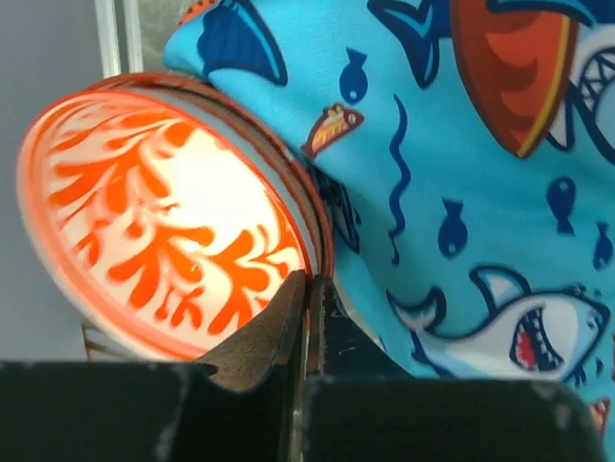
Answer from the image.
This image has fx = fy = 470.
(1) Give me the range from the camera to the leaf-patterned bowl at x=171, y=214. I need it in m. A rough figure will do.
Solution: 0.18 m
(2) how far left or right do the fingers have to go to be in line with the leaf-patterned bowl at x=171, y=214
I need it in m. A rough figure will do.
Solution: 0.05 m left
